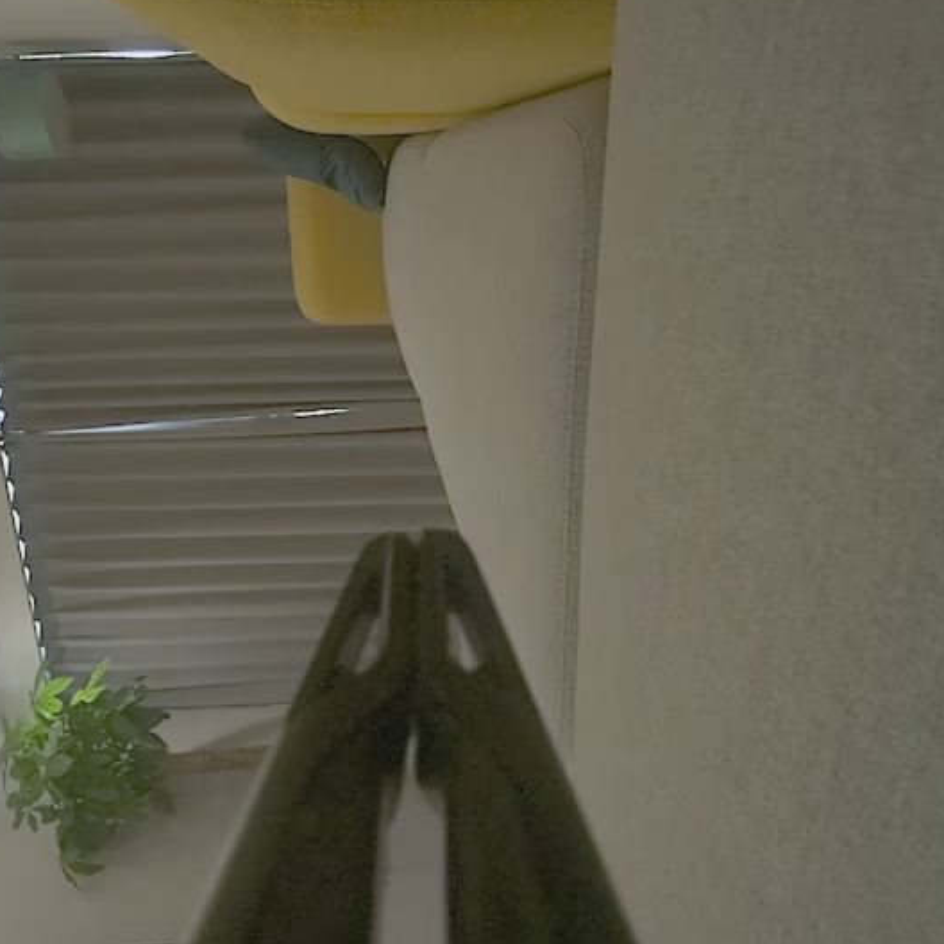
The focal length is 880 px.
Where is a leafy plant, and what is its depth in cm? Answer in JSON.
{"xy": [84, 746], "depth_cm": 348.6}
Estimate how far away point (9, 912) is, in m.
3.23
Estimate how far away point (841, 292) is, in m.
0.19
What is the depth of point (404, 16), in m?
0.51
